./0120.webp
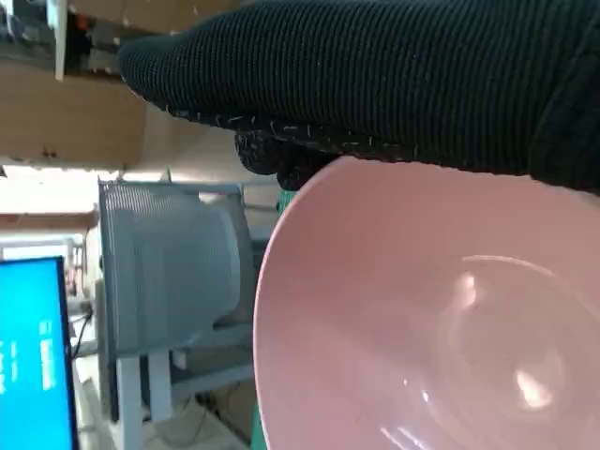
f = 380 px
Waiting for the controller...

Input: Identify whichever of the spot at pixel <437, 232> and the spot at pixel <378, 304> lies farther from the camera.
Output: the spot at pixel <378, 304>
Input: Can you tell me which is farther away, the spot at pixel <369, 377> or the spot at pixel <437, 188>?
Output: the spot at pixel <369, 377>
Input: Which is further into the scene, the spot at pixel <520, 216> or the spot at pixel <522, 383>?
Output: the spot at pixel <522, 383>
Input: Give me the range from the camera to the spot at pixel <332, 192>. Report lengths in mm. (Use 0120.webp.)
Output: about 116 mm
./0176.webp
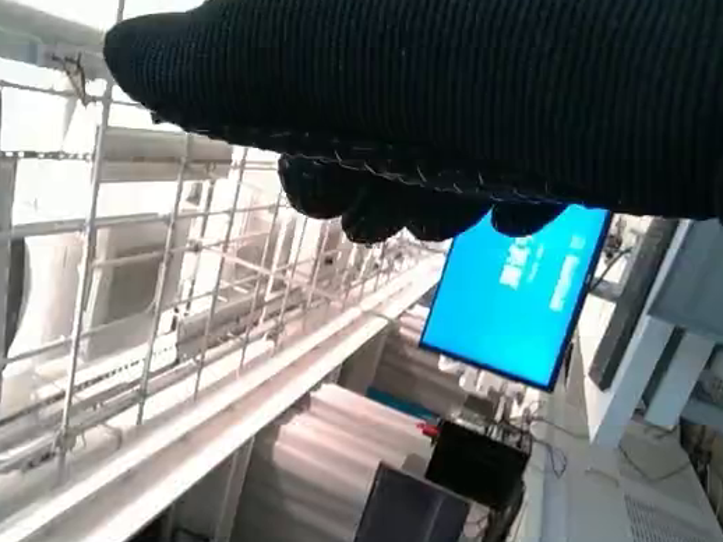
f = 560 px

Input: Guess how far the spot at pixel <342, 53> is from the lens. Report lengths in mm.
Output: about 64 mm
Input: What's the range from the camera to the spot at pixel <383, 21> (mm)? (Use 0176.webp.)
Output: about 62 mm
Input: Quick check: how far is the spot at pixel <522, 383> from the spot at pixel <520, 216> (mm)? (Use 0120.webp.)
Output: about 62 mm
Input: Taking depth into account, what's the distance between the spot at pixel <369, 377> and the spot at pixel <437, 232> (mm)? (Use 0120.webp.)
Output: about 68 mm
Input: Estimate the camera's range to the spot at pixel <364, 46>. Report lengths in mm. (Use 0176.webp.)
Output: about 63 mm
